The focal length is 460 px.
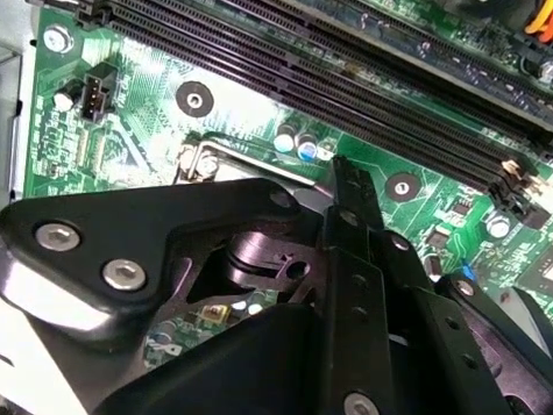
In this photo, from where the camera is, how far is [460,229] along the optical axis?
163 mm

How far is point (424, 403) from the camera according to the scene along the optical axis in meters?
0.077

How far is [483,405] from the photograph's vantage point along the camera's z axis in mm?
72

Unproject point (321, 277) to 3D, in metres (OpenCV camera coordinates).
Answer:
(0.009, 0.014, 0.094)

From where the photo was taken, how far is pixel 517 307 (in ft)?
0.456

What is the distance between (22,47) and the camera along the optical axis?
6.20 inches

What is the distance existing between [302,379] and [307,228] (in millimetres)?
52

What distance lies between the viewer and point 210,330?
0.207 metres

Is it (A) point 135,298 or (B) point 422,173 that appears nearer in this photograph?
(A) point 135,298

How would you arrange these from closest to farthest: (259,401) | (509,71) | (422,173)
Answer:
(259,401)
(509,71)
(422,173)

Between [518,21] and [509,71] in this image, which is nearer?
[518,21]

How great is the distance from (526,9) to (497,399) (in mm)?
80

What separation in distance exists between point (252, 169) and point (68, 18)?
70 millimetres

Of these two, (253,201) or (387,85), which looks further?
(387,85)

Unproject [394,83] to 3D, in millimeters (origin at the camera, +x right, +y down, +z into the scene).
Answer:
(36, -38, 138)

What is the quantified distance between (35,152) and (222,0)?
8.9 cm

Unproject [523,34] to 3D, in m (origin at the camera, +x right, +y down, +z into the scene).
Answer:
(0.058, -0.041, 0.104)

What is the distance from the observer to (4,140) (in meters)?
0.172

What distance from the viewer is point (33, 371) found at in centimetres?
7.1

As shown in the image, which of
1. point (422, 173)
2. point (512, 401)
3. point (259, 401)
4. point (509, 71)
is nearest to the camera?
point (259, 401)

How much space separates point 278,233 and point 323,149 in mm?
52

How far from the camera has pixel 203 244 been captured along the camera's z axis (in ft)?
0.318

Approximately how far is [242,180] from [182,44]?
0.049 m
